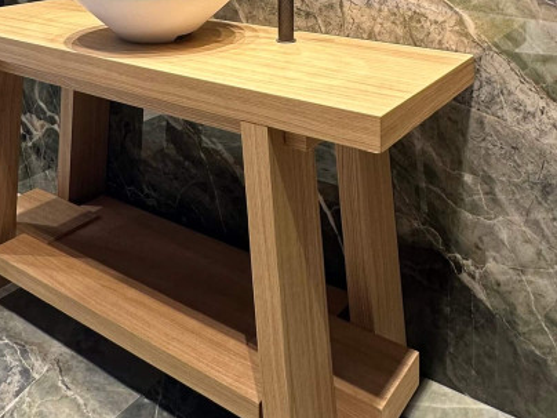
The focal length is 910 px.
How far does the white basin bowl at (155, 3) sit from the wooden countertop at (221, 69)? [feet] Number only. -> 0.7
Checking: how far is the wooden lower shelf at (188, 308) from the wooden leg at (291, 326)? [feet] Number only. -> 1.5
